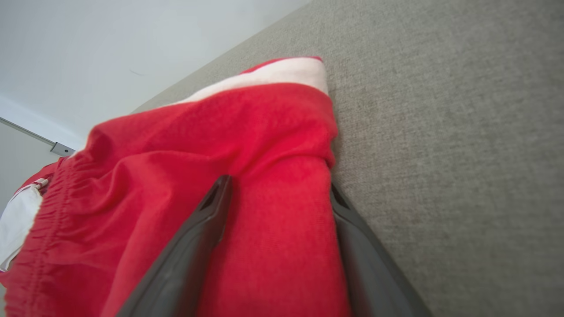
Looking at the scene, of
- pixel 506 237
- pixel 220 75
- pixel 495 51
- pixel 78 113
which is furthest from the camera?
pixel 78 113

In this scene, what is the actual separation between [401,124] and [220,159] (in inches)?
3.15

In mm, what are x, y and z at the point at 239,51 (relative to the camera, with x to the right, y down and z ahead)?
(-47, -122, 246)

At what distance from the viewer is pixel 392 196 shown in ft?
0.256

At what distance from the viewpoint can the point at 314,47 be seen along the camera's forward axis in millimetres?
153

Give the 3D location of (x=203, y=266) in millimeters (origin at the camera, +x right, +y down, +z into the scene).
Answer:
(-26, 37, 73)

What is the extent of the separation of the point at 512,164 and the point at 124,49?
62.5 centimetres

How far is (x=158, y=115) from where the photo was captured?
0.323ft

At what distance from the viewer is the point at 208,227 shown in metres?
0.077

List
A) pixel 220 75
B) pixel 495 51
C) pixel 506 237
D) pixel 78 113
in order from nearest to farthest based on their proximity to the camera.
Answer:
pixel 506 237 → pixel 495 51 → pixel 220 75 → pixel 78 113

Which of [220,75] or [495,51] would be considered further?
[220,75]

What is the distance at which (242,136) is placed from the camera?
0.096 meters

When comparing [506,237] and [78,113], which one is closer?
[506,237]

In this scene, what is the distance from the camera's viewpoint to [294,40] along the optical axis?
0.582ft

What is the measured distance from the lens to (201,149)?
0.334ft

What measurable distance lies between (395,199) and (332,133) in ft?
0.114

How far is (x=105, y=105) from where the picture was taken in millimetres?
625

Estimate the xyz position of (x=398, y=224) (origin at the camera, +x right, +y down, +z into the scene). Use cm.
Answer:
(4.0, 2.3, 7.3)

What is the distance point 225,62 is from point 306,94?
0.652 ft

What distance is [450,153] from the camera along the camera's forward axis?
74 mm

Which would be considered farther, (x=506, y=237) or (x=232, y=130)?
(x=232, y=130)

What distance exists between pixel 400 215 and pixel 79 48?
2.286ft

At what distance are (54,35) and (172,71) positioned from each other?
0.269 m
